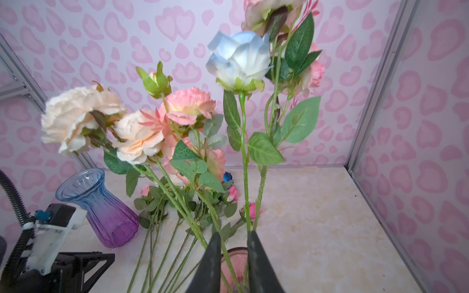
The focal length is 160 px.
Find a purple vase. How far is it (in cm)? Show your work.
Position in the image: (101, 210)
Edge pixels: (72, 176), (133, 237)
Size in pixels = sqrt((133 - 72)^2 + (237 - 176)^2) = 86 px
Physical size ≈ 22.9 cm
Distance = focal length * physical size / size in pixels = 160 * 22.9 / 86 = 42.6 cm
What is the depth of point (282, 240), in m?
0.460
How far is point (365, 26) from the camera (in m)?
0.437
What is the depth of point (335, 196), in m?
0.548
